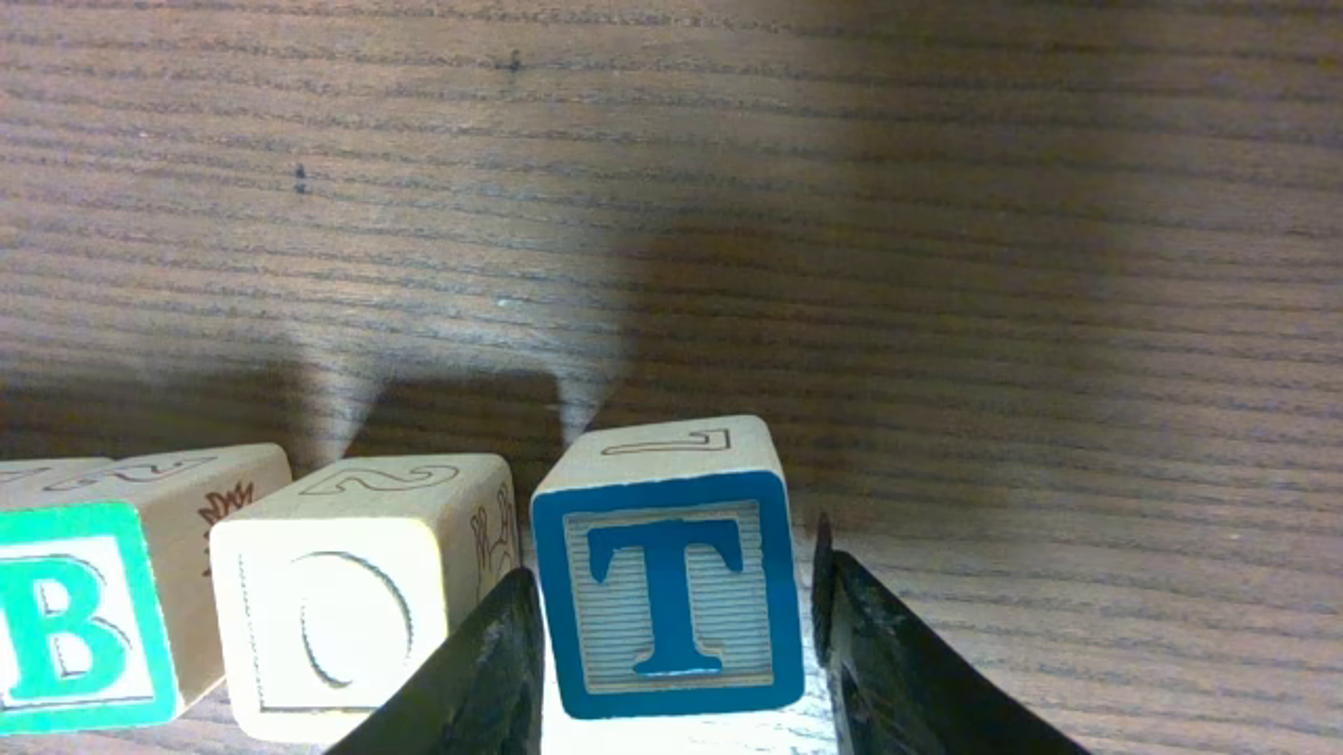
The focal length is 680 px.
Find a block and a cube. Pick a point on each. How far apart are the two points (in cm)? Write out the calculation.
Block: pixel (659, 502), depth ≈ 7.9 cm
Cube: pixel (110, 636), depth ≈ 8.6 cm
Gap in the image plane ≈ 7.3 cm
Depth gap = 8.6 - 7.9 = 0.7 cm
Distance = sqrt(gap in the image plane^2 + depth gap^2) = sqrt(7.3^2 + 0.7^2) = 7.3 cm
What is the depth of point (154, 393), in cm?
11.4
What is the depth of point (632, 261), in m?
0.105
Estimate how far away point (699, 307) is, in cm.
10.5
